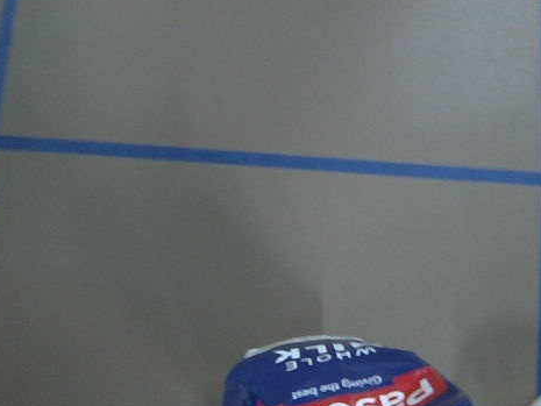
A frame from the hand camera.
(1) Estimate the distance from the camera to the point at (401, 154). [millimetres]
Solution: Approximately 385 mm.
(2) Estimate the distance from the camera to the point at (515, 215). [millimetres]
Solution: Approximately 376 mm.
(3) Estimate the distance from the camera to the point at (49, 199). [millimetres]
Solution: Approximately 385 mm.
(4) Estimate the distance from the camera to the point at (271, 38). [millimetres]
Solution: Approximately 400 mm.
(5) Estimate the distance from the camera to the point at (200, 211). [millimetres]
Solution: Approximately 381 mm.
